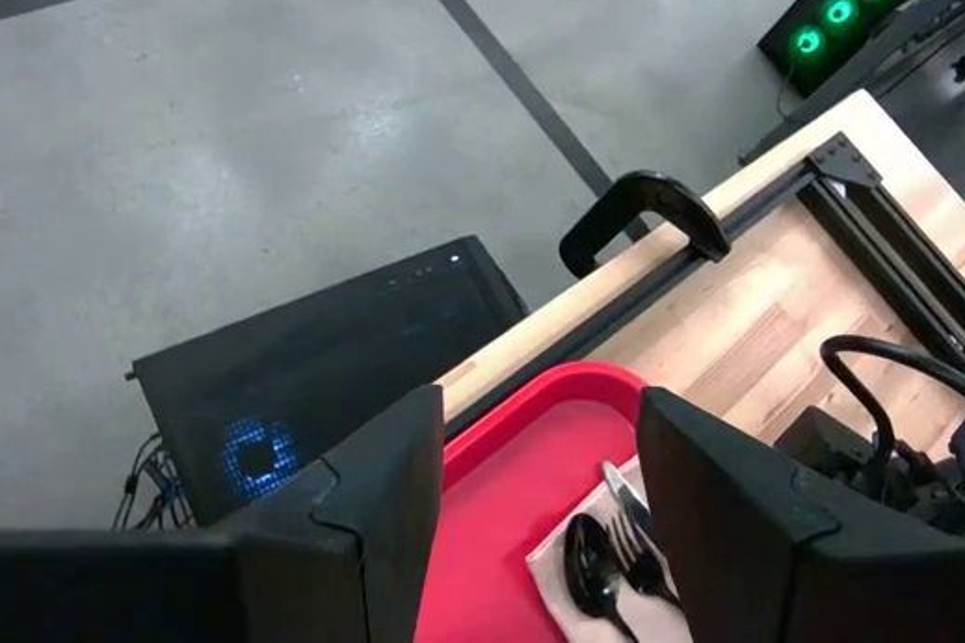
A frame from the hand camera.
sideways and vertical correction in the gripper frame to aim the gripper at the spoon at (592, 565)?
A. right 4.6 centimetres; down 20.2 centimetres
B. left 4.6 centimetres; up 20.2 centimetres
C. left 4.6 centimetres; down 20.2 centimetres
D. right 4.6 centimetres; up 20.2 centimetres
A
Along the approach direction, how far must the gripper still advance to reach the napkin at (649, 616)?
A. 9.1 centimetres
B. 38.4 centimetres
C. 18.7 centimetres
C
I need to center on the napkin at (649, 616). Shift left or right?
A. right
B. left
A
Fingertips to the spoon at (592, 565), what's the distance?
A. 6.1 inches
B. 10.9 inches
B
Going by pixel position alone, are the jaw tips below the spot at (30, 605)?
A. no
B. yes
A
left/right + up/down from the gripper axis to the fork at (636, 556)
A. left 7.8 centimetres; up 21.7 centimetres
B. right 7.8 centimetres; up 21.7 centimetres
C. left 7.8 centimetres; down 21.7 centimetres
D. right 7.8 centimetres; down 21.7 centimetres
D
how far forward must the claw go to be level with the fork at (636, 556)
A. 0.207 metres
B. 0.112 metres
A
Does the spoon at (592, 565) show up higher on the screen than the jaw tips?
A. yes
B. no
B
